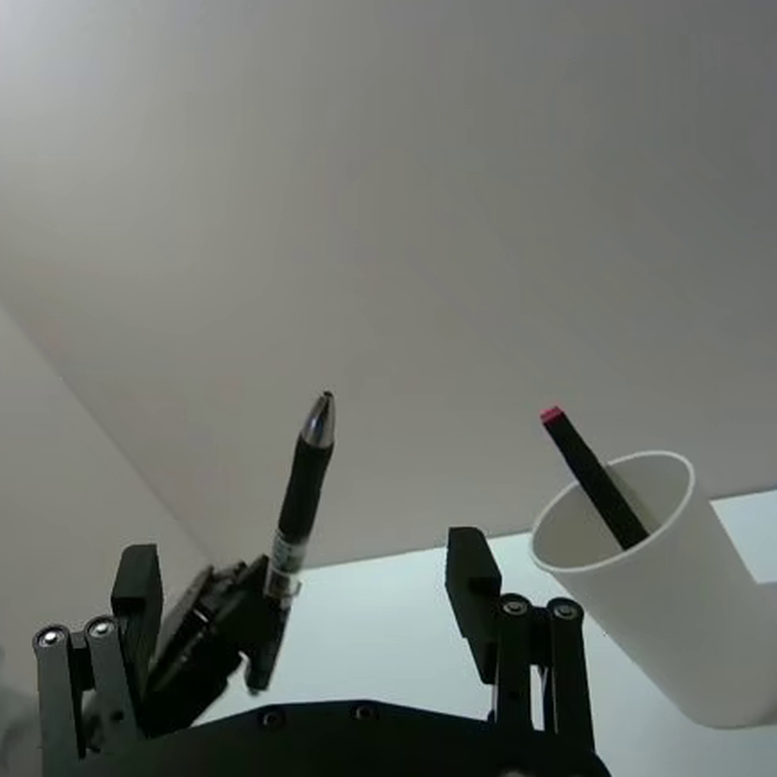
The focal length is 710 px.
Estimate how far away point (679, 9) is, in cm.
34.9
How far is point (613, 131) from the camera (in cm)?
39.9
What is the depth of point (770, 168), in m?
0.362
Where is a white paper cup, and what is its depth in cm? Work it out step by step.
Pixel: (677, 599)
Edge pixels: (620, 646), (730, 538)
Span in the image = √((730 − 620)² + (646 − 538)²) = 154 px
True span ≈ 7.1 cm
Depth = focal length × true span ÷ span in the image = 710 × 7.1 ÷ 154 = 32.7 cm
